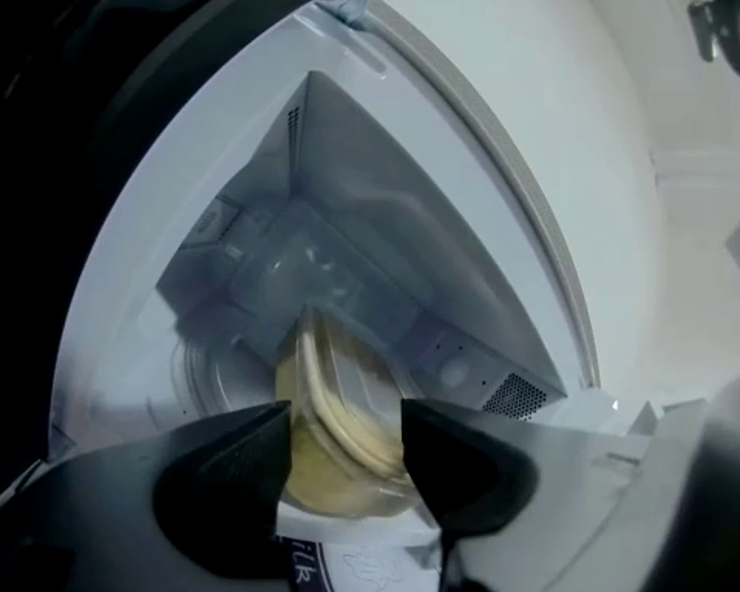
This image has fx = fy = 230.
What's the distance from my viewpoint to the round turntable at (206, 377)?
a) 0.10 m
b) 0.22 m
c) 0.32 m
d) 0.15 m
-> d) 0.15 m
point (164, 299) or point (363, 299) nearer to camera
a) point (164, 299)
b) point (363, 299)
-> a) point (164, 299)
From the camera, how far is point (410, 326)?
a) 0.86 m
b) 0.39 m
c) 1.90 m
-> b) 0.39 m
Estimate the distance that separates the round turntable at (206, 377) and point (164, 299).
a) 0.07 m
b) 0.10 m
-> a) 0.07 m
